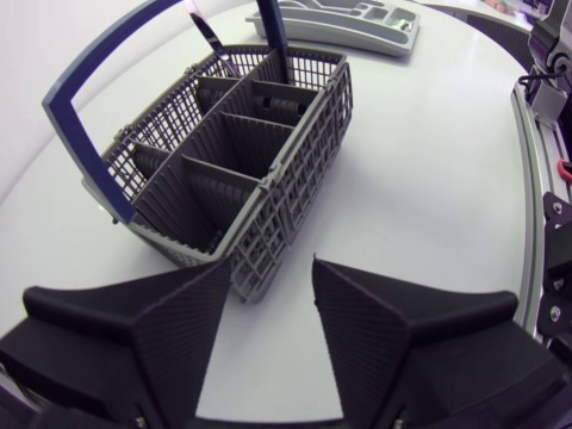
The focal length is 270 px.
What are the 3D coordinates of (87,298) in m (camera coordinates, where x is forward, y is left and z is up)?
(0.045, 0.042, -0.019)

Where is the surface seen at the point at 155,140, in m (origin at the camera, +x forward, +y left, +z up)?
(0.230, 0.125, 0.070)

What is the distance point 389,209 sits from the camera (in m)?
0.264

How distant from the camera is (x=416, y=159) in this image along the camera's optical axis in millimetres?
292

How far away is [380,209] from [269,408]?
214 millimetres

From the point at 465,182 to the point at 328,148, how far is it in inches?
7.12

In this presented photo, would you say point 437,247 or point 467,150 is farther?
point 467,150

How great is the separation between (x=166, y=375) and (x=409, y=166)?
1.006 ft

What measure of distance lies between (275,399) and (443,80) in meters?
0.513

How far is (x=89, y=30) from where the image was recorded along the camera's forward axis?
415 millimetres

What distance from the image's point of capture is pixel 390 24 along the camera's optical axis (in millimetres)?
474

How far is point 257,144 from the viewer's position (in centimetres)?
22.1

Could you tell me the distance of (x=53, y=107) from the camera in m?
0.076

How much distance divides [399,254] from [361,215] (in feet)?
0.182

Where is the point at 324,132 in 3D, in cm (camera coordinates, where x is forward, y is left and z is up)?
(21.1, -3.2, 6.6)

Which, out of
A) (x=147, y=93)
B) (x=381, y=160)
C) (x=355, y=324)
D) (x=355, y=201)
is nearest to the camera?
(x=355, y=324)

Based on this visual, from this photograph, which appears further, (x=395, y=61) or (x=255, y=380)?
(x=395, y=61)

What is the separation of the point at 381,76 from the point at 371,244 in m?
0.302

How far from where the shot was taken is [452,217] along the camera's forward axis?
248 millimetres

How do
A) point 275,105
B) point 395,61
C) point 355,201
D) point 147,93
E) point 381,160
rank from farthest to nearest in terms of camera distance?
point 147,93 → point 395,61 → point 381,160 → point 355,201 → point 275,105

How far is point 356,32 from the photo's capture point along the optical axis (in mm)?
400

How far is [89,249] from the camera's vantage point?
278 millimetres

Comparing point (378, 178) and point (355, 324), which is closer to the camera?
point (355, 324)
